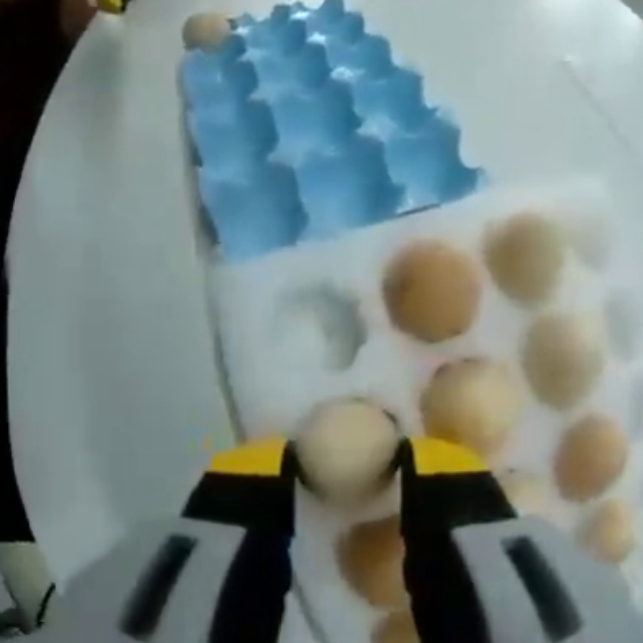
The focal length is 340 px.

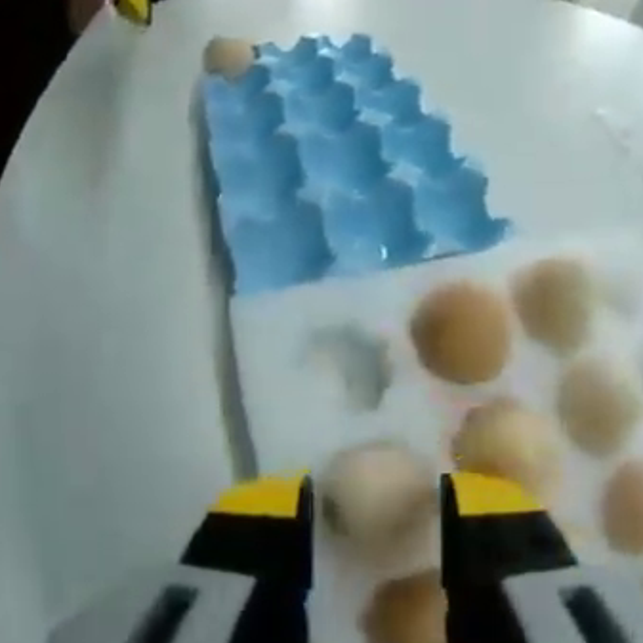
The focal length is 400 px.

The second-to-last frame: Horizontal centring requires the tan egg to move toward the left.
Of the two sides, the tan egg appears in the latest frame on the right.
